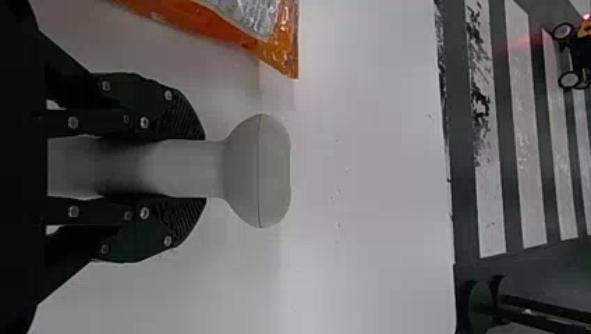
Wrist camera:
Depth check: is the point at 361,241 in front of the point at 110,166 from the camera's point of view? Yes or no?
no
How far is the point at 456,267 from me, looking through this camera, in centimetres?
183.1cm
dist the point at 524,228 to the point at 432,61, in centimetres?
271.8cm
